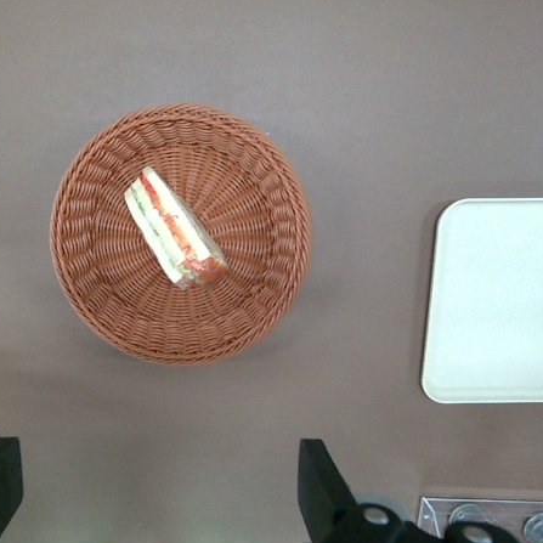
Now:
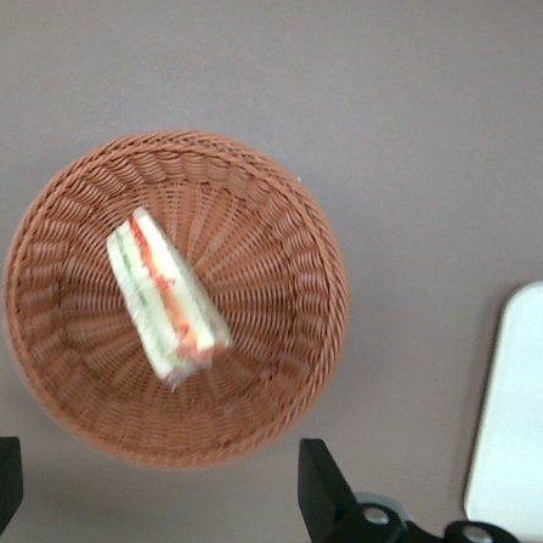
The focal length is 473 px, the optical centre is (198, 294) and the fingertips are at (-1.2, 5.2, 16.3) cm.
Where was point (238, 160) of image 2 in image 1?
[217, 123]
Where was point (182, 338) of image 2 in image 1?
[187, 253]
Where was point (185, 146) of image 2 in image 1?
[176, 116]
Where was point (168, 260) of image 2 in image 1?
[171, 202]
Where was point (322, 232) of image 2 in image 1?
[285, 172]
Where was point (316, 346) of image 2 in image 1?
[290, 261]
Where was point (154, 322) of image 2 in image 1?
[166, 246]
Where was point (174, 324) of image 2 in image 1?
[180, 245]
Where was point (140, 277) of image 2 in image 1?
[152, 216]
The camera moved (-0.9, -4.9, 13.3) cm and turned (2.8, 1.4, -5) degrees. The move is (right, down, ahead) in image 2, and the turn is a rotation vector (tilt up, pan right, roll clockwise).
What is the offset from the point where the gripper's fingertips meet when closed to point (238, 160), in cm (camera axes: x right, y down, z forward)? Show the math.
In image 1: (217, 123)
Lens distortion: small
Corrected for the turn = (217, 123) rotated by (-2.8, -1.4, 5) degrees = (219, 151)
Parallax in x = 219 - 238 = -19 px
Pixels from centre = 219 - 198 = 21 px
Depth = (focal length × move right - pixels from centre × move ahead) / parallax = (473 × (-0.9) - 21 × 13.3) / (-19) = (-425.7 - 279.3) / (-19) = -705 / (-19) = 37.1 cm
Right of the camera = (x - centre x) × depth / focal length = (238 - 198) × 37.1 / 473 = 3.1 cm
Down from the camera = (y - centre y) × depth / focal length = (160 - 294) × 37.1 / 473 = -10.5 cm
From the fingertips = (right, down, depth) - fingertips = (3.1, -10.5, 37.1) - (-1.2, 5.2, 16.3) = (4.3, -15.7, 20.8) cm
If I closed now, would that point be between the fingertips? no
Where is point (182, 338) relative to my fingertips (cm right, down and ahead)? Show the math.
In image 1: (187, 253)
Lens distortion: small
Corrected for the turn = (187, 253) rotated by (-2.8, -1.4, 5) degrees = (178, 275)
Parallax in y = 275 - 338 = -63 px
Pixels from centre = 275 - 294 = -19 px
Depth = (focal length × move down - pixels from centre × move ahead) / parallax = (473 × (-4.9) - (-19) × 13.3) / (-63) = (-2317.7 - (-252.7)) / (-63) = -2065 / (-63) = 32.8 cm
Right of the camera = (x - centre x) × depth / focal length = (182 - 198) × 32.8 / 473 = -1.1 cm
Down from the camera = (y - centre y) × depth / focal length = (338 - 294) × 32.8 / 473 = 3.1 cm
From the fingertips = (right, down, depth) - fingertips = (-1.1, 3.1, 32.8) - (-1.2, 5.2, 16.3) = (0.1, -2.1, 16.5) cm
If I closed now, would that point be between the fingertips? no
